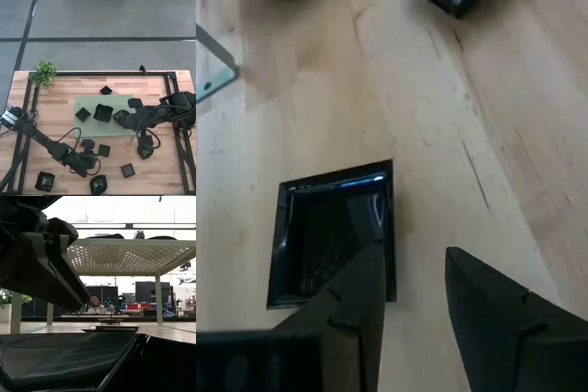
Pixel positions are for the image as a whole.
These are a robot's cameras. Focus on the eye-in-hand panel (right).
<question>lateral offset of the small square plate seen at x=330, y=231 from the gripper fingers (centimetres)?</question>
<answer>3.6 centimetres left</answer>
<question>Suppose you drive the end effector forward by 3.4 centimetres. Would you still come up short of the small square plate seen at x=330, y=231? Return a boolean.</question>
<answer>true</answer>
